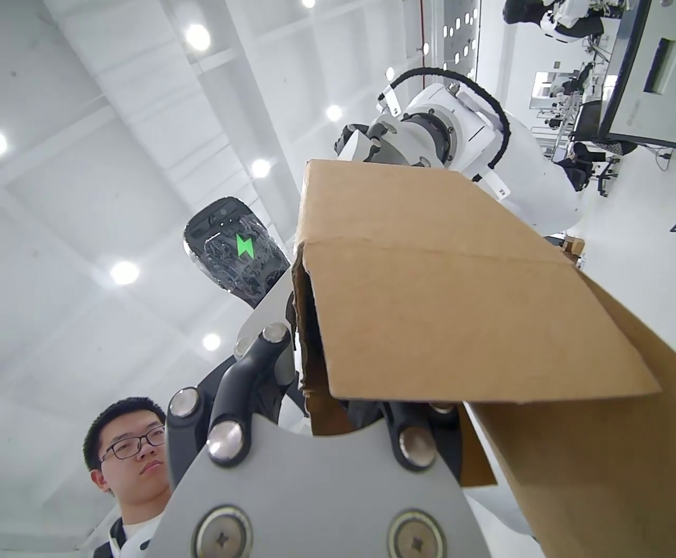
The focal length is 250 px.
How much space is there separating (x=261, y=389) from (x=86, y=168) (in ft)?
12.81

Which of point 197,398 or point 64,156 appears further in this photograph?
point 64,156

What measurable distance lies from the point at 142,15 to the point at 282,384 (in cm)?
432.6

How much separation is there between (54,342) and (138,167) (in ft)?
7.62

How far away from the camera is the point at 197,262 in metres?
0.50

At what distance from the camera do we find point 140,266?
127.39 inches

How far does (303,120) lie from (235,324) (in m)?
3.52

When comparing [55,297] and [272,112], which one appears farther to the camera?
[272,112]

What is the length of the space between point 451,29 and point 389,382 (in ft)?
24.99

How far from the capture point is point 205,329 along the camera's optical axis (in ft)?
12.82

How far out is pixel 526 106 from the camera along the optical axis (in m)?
4.94

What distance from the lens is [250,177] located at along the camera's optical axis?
3.73 metres

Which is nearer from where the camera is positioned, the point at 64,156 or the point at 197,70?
the point at 64,156

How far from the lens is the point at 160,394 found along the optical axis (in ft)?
12.36

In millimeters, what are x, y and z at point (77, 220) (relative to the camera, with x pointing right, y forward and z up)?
(-2792, 2783, 613)

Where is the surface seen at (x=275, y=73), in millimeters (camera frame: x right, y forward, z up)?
(-710, 3632, 2984)

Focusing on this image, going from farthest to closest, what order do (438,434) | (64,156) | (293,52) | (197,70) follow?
1. (293,52)
2. (197,70)
3. (64,156)
4. (438,434)

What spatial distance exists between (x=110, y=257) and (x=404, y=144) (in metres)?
3.90

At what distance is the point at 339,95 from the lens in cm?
430.3

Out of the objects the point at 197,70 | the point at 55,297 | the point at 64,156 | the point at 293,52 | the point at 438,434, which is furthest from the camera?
the point at 293,52

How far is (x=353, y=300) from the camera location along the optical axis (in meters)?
0.07

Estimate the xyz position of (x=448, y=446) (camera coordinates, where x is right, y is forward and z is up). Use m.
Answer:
(0.032, 0.063, -0.045)

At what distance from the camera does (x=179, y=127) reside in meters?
3.06
